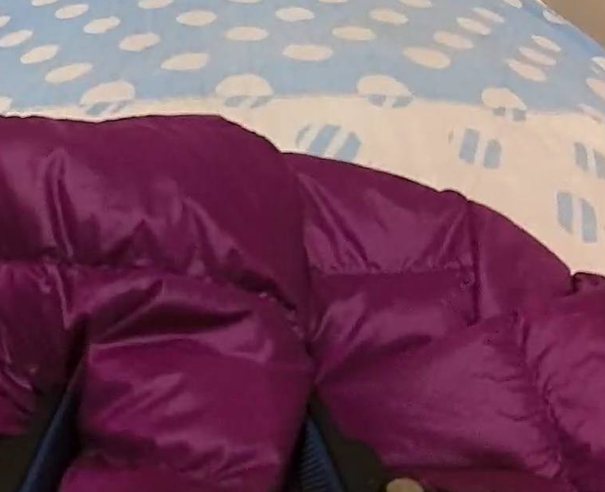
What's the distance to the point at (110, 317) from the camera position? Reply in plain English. That's 0.099 meters.
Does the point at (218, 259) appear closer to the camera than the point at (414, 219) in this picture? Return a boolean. True
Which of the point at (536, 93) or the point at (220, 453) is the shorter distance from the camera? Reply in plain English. the point at (220, 453)
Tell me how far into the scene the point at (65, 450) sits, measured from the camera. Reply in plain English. 0.082 meters from the camera.
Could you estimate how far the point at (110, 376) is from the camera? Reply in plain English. 0.091 meters, roughly.
